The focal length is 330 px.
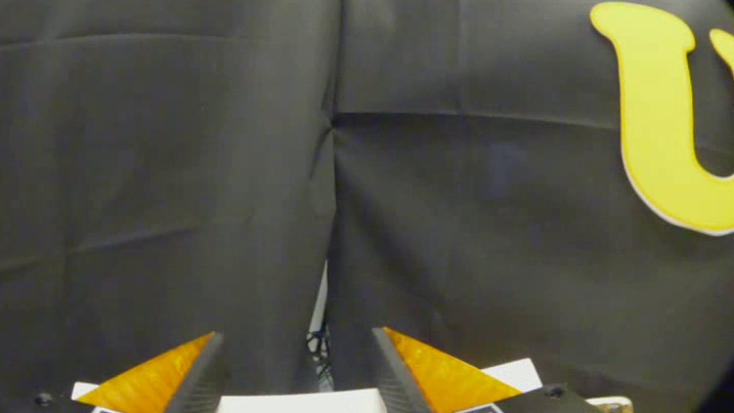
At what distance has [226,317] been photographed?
597 millimetres

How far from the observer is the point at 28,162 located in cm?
29.7

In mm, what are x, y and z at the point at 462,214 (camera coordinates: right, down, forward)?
(162, 16, 536)

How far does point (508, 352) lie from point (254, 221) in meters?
0.555

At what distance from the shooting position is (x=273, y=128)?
57.3cm

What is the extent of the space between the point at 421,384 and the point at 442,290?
51.0cm

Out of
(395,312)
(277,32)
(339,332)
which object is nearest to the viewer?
(277,32)

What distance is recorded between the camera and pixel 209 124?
0.504 metres

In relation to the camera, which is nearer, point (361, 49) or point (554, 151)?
point (554, 151)

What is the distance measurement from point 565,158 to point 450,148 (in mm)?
196

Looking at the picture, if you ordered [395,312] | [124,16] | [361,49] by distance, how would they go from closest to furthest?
1. [124,16]
2. [361,49]
3. [395,312]

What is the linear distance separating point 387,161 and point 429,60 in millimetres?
228

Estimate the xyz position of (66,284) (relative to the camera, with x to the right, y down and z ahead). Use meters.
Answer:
(-0.521, 0.169, 0.380)

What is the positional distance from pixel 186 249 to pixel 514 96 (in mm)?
627

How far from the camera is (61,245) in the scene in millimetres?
370

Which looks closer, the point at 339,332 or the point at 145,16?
the point at 145,16

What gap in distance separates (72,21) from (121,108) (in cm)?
22.0

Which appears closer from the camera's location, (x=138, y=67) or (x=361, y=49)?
(x=138, y=67)

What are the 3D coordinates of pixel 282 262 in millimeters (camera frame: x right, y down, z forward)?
(-170, 132, 641)

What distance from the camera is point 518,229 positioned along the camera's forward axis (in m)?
0.471

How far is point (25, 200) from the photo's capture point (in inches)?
11.91

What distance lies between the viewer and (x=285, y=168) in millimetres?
600

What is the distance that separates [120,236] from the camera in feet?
1.465
